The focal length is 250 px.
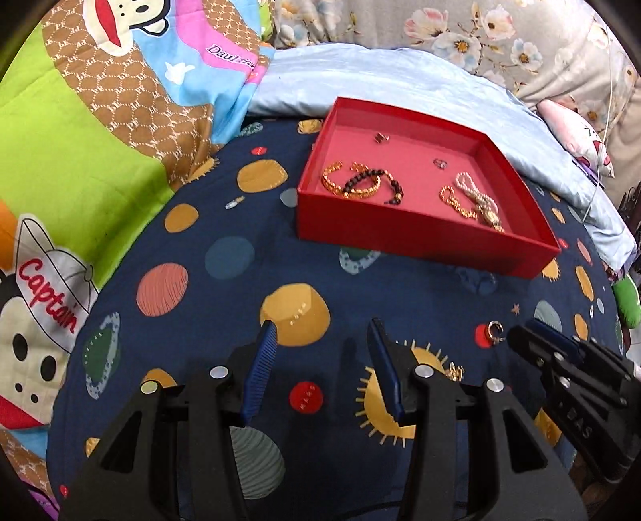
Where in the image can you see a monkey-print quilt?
[100, 132]

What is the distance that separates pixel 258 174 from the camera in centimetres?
25.1

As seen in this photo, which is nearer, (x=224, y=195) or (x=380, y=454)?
(x=380, y=454)

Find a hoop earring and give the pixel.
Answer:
[494, 332]

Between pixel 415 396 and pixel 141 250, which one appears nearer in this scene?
pixel 415 396

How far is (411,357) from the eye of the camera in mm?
86

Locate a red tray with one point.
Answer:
[421,235]

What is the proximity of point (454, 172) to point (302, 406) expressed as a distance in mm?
316

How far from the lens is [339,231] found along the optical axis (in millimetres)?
181

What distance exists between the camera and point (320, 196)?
0.156m

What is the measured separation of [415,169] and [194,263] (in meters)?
0.263

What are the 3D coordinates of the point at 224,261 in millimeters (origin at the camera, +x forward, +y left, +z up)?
(182, 75, 0)

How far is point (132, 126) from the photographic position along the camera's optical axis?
0.618ft

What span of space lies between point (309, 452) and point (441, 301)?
0.139 metres

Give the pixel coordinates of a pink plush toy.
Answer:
(573, 128)

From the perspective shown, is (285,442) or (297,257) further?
(297,257)

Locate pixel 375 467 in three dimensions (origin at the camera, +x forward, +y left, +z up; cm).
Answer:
(10.3, -3.2, -12.1)

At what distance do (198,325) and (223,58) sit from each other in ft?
1.607

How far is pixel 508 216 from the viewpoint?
0.232m

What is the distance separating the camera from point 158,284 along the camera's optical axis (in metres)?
0.166

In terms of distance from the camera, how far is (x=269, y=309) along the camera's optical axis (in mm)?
161
